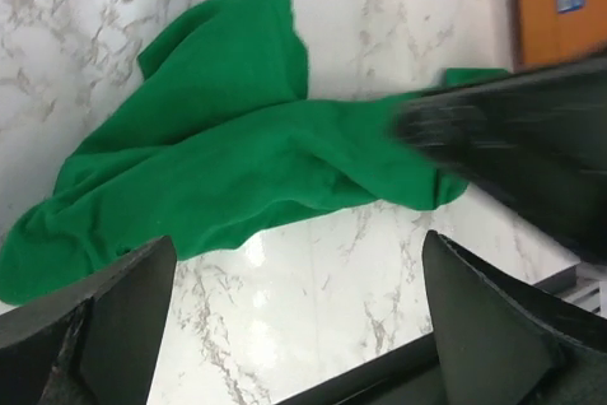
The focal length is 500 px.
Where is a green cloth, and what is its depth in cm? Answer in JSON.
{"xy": [219, 153], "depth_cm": 27.2}
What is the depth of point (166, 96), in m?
0.288
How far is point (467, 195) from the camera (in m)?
0.535
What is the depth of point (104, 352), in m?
0.097
